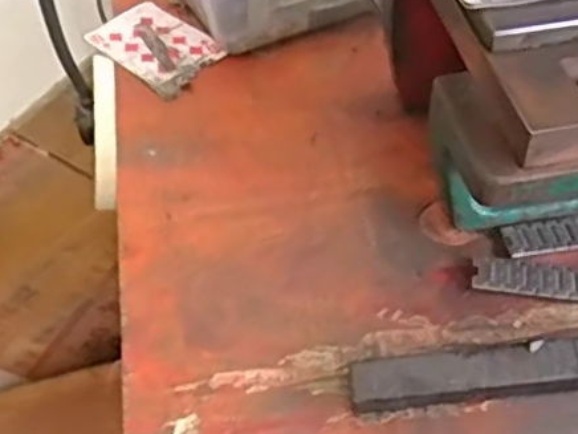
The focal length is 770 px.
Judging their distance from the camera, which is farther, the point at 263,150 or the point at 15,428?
the point at 15,428

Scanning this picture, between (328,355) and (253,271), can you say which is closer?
(328,355)

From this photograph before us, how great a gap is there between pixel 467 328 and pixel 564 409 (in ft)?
0.184

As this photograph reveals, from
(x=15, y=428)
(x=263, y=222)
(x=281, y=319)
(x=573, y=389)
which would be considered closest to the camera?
(x=573, y=389)

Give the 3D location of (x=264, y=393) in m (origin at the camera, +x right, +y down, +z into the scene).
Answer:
(-0.010, 0.076, 0.339)

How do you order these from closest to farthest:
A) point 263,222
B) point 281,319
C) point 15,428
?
point 281,319 < point 263,222 < point 15,428

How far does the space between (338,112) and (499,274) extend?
150 millimetres

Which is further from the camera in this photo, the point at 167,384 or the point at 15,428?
the point at 15,428

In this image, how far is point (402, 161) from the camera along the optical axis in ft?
1.418

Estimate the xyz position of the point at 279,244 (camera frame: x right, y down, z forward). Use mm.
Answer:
(-4, 14, 396)

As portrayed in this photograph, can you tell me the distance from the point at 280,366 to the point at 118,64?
0.248 metres

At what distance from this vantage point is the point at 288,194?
0.418 meters

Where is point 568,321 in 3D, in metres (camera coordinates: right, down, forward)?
(0.130, 0.049, 0.350)

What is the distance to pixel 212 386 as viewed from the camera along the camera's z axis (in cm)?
34.2

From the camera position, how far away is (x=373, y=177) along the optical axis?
1.388 ft

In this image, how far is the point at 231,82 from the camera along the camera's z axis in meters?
0.487

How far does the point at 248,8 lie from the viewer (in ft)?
1.549

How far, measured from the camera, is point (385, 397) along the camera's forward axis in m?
0.319

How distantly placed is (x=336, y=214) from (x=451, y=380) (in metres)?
0.119

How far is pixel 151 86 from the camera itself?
0.483 m

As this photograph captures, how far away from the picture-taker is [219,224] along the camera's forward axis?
0.404 m

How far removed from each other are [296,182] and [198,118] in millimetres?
81

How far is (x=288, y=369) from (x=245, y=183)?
117mm
